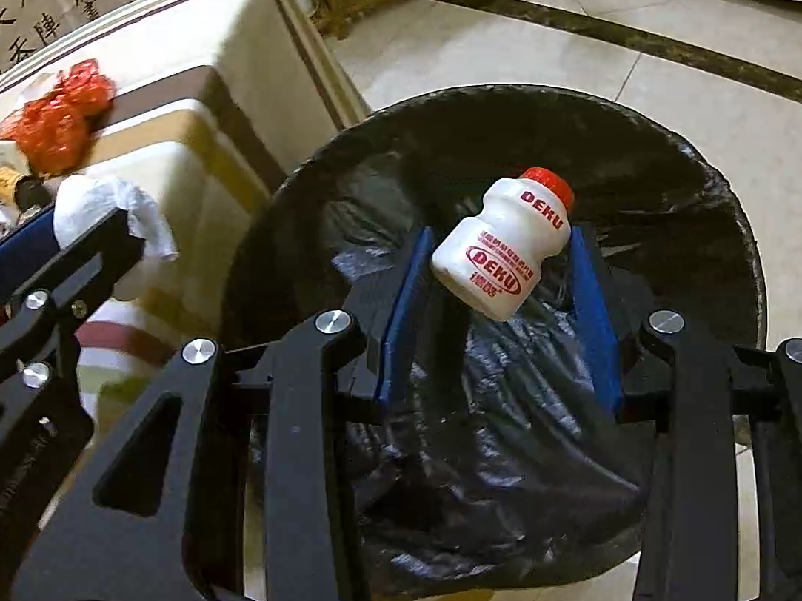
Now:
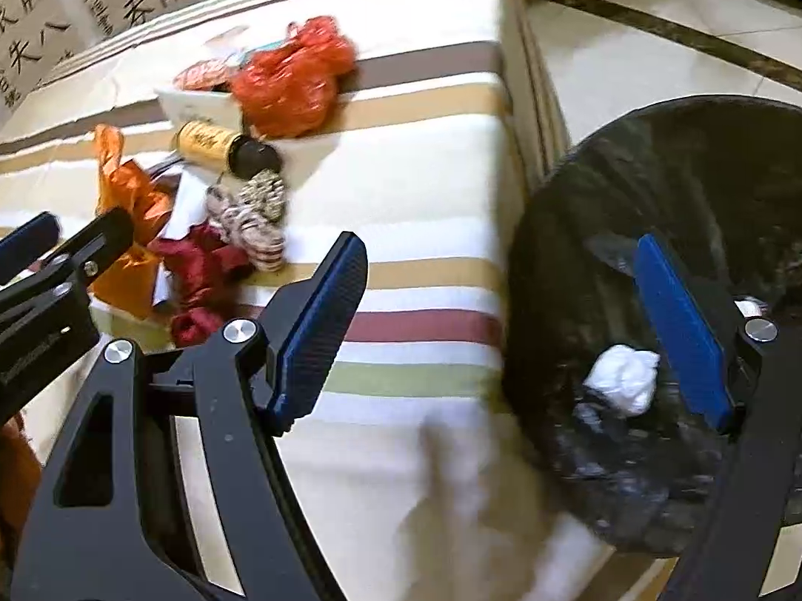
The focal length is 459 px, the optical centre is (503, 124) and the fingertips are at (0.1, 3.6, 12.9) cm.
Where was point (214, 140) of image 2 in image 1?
[8, 182]
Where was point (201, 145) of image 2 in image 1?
[2, 187]
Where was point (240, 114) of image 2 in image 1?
[25, 158]
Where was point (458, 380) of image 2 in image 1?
[104, 381]
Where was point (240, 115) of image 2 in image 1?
[25, 159]
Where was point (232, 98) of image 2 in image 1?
[16, 145]
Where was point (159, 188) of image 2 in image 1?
out of view
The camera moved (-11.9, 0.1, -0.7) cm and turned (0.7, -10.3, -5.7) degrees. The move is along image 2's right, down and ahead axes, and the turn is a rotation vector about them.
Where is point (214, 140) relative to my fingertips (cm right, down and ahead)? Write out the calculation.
Match in image 1: (8, 182)
Lens distortion: too large to triangulate
Depth by eye ≈ 20.4 cm
Right of the camera ≈ -15.1 cm
Down from the camera ≈ 0.8 cm
Offset = (right, down, depth) − fingertips = (-15.1, 0.8, 20.4) − (0.1, 3.6, 12.9) = (-15.2, -2.8, 7.5) cm
If I closed now, would that point be between the fingertips? no
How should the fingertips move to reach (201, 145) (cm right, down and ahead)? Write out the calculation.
Match in image 1: (2, 187)
Lens distortion: too large to triangulate
Depth by eye ≈ 20.5 cm
Right of the camera ≈ -16.1 cm
Down from the camera ≈ 1.1 cm
Offset = (right, down, depth) − fingertips = (-16.1, 1.1, 20.5) − (0.1, 3.6, 12.9) = (-16.2, -2.5, 7.6) cm
If I closed now, would that point be between the fingertips? no
